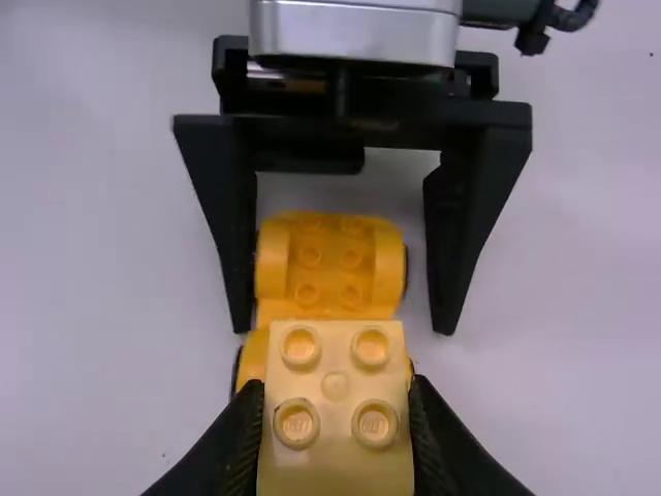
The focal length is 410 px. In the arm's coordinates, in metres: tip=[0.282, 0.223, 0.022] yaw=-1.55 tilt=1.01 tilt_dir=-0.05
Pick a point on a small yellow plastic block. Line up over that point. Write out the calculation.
Small yellow plastic block: at (336, 436)
Going straight down, the gripper lands at: (334, 401)
Offset right in the picture ≈ -0.001 m
Offset up in the picture ≈ -0.009 m
Picture right, in the arm's axes = (cos(yaw), sin(yaw)) = (cos(-1.55), sin(-1.55)) = (0.021, -1.000)
Picture up, in the arm's axes = (-sin(yaw), cos(yaw)) = (1.000, 0.021)
Move = offset right × picture right + offset up × picture up = -0.001 × (0.021, -1.000) + (-0.009) × (1.000, 0.021) = (-0.009, 0.001) m
Target = tip + move = (0.282, 0.223) + (-0.009, 0.001) = (0.273, 0.224) m
Length of the move = √((-0.009)² + 0.001²) = 0.009 m
Already lined up (within 0.02 m)? 0.009 < 0.02, so yes
